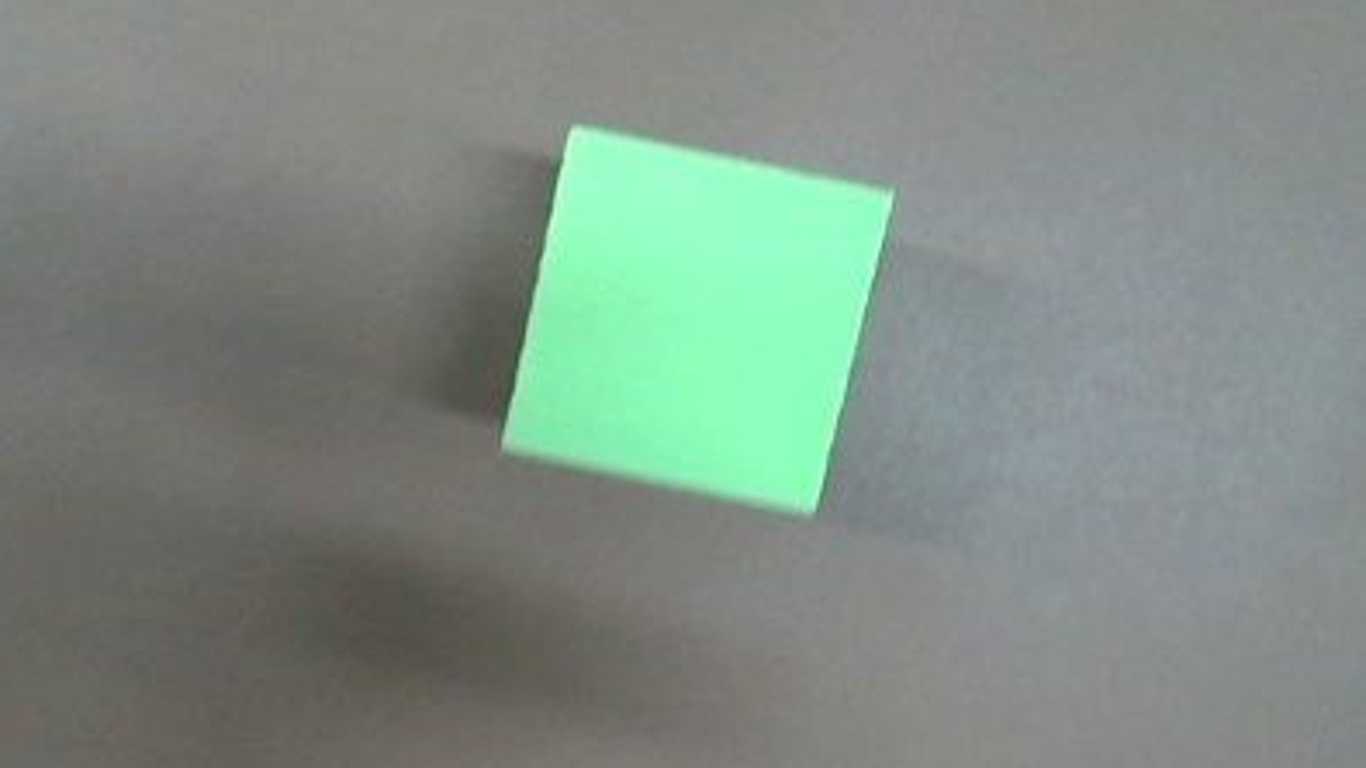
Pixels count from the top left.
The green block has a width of 59 mm.
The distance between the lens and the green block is 246 mm.
